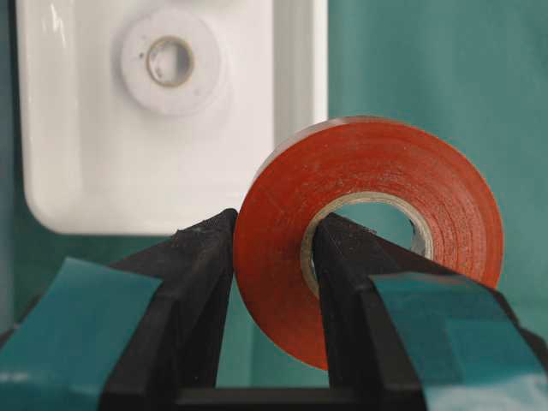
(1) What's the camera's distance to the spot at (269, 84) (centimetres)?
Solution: The depth is 41.7 centimetres.
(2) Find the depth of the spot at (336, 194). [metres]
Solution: Looks like 0.143 metres.
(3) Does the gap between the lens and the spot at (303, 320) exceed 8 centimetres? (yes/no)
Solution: Yes.
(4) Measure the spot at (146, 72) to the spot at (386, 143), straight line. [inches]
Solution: 12.1 inches
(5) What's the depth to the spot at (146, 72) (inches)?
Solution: The depth is 16.0 inches.
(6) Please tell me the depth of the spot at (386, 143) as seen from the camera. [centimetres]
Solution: Depth: 13.8 centimetres.
